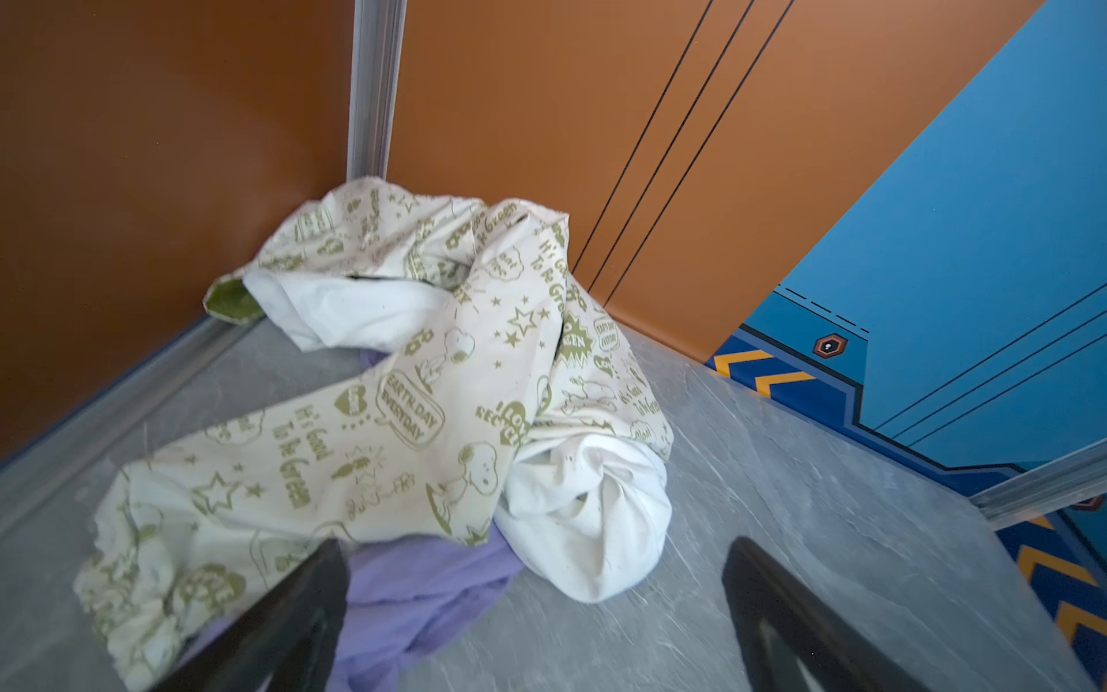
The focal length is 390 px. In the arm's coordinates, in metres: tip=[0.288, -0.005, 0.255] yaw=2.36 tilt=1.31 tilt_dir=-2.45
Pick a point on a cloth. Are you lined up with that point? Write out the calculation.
Cloth: at (420, 587)
Spot straight below the gripper: below the picture
Offset right in the picture ≈ -0.006 m
Offset up in the picture ≈ 0.050 m
Picture right, in the arm's axes = (cos(yaw), sin(yaw)) = (cos(2.36), sin(2.36)) = (-0.710, 0.704)
Picture up, in the arm's axes = (-sin(yaw), cos(yaw)) = (-0.704, -0.710)
Move = offset right × picture right + offset up × picture up = -0.006 × (-0.710, 0.704) + 0.050 × (-0.704, -0.710) = (-0.031, -0.040) m
New position = tip + move = (0.288, -0.005) + (-0.031, -0.040) = (0.257, -0.045) m
Distance to move = √((-0.031)² + (-0.040)²) = 0.051 m
Lined up (within 0.02 m)? 0.051 ≥ 0.02, so no
